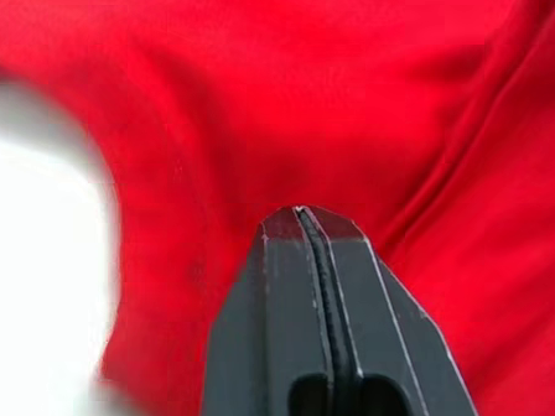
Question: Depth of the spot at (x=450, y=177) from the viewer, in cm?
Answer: Looks like 10.1 cm.

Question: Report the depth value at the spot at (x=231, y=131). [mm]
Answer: Depth: 108 mm.

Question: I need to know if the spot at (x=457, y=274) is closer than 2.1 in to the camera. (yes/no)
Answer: no

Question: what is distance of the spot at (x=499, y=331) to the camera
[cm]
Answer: 8.9 cm or so.

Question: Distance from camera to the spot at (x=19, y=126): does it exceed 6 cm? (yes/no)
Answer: yes

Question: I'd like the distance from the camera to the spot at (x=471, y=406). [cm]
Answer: 5.7 cm, roughly.

